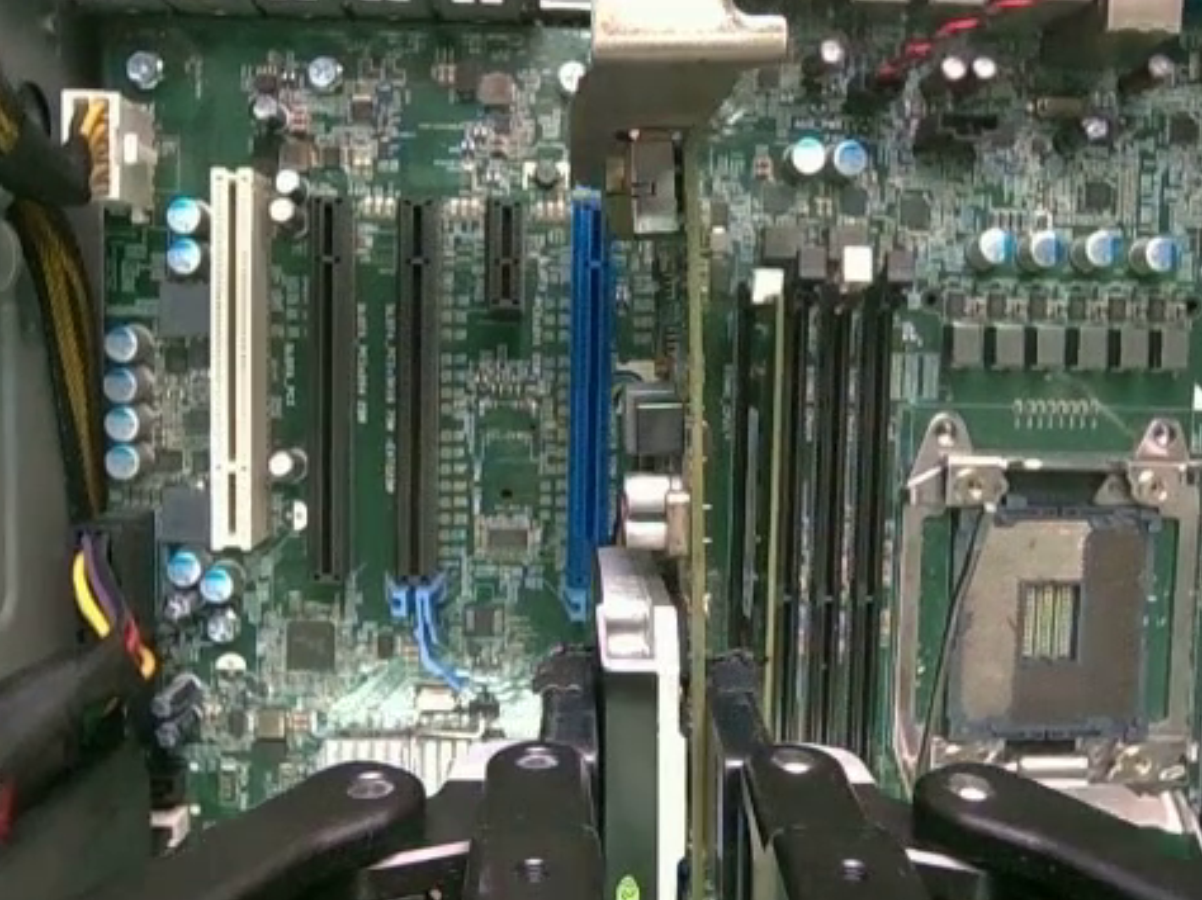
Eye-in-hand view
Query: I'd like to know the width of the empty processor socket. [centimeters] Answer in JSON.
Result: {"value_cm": 4.6}
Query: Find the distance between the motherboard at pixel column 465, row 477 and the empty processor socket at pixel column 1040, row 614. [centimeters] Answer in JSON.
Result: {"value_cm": 14.6}
